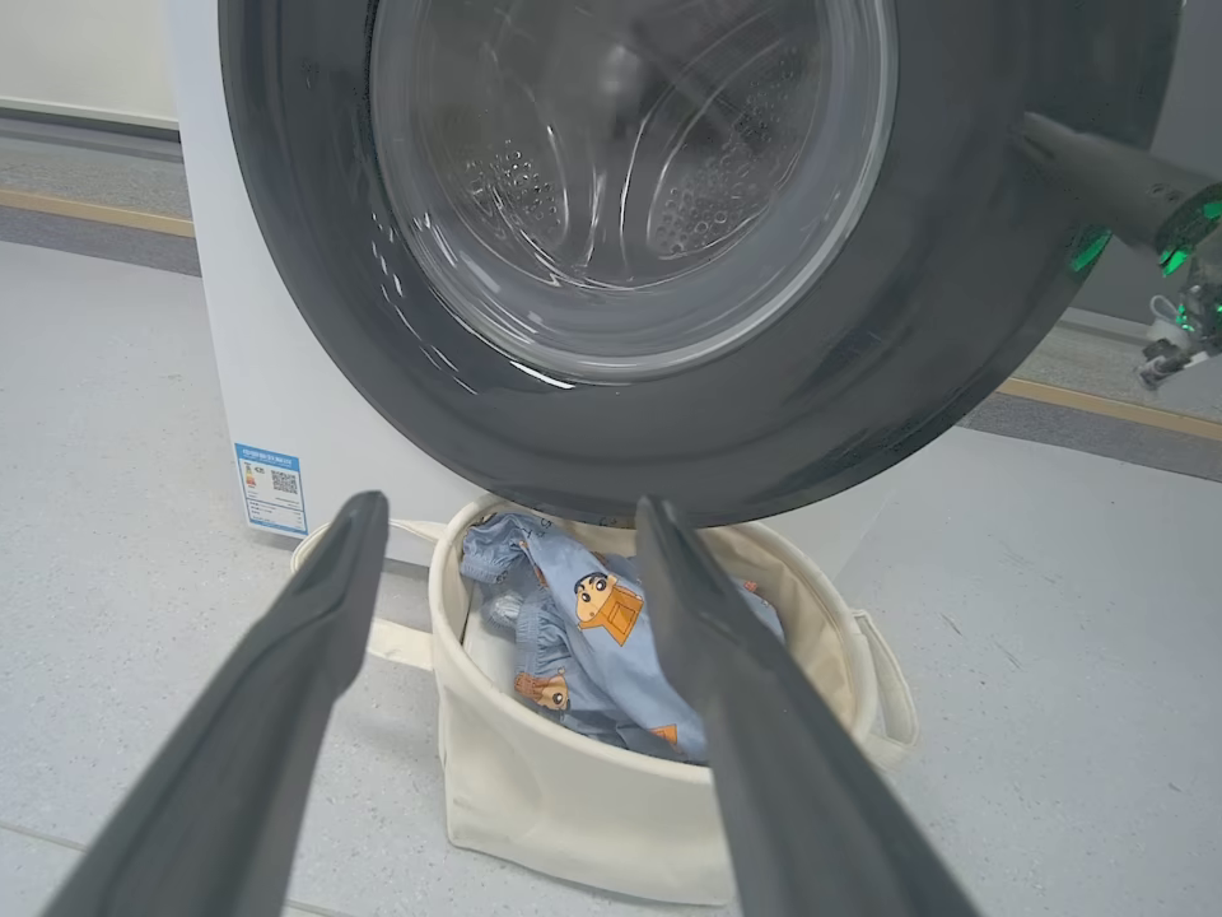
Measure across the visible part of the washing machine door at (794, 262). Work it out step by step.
Actual size ≈ 55.2 cm
Edges: (273, 262), (1095, 262)
Size in pixels = 1095 - 273 = 822 px
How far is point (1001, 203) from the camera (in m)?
0.36
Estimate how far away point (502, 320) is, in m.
0.51
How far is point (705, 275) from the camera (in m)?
0.47
